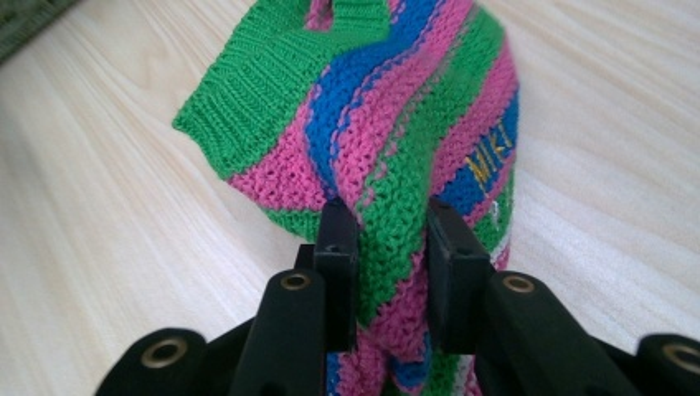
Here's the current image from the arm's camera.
[request] Where along the depth axis is the spot at x=405, y=50, counting from the camera?
[reply] 13.2 centimetres.
[request] i need the depth for the knit near x=388, y=124
[reply] 9.3 centimetres.
[request] Need the closer of the spot at x=613, y=335 and the spot at x=368, y=106 to the camera.
[reply] The spot at x=368, y=106.
[request] dist the knit near x=388, y=124 to the spot at x=368, y=106?
[reply] 0.7 centimetres.
[request] From this vantage point, how far off is the spot at x=644, y=137?
[reply] 15.3 centimetres.
